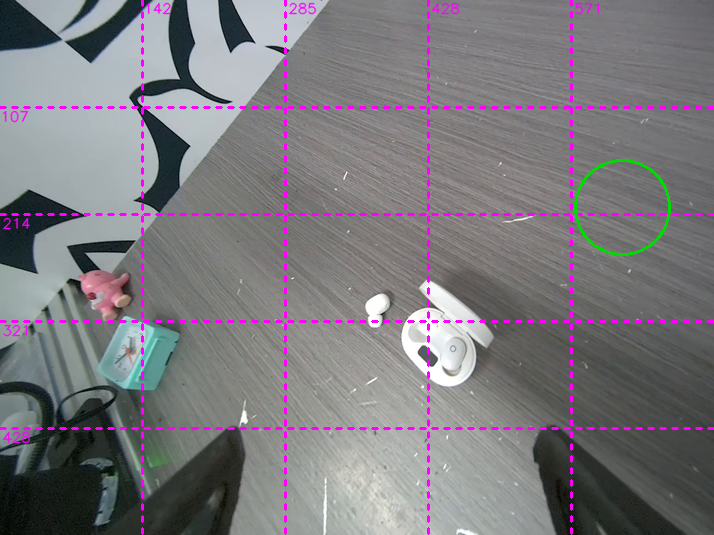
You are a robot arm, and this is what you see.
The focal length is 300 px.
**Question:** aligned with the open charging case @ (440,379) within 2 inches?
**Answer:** nope

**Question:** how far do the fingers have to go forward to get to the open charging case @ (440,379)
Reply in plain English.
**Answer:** Around 3.7 inches to go.

